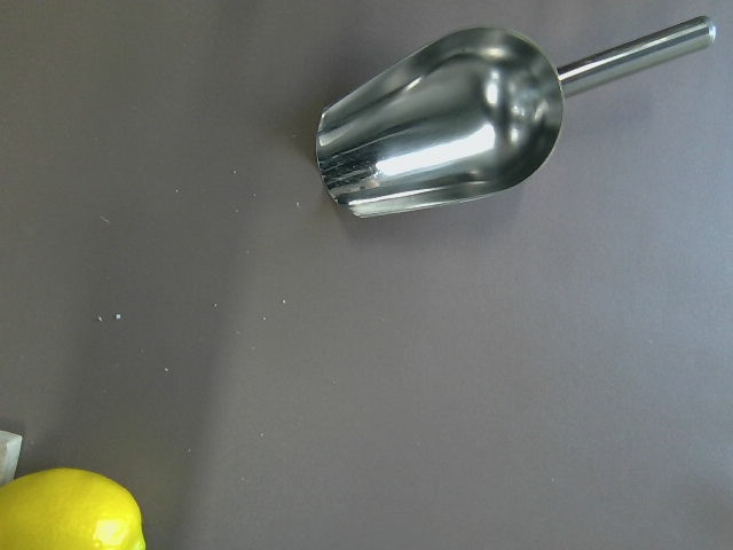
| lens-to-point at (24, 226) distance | 32.4 cm |
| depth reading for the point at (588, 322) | 36.3 cm |
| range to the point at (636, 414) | 36.9 cm |
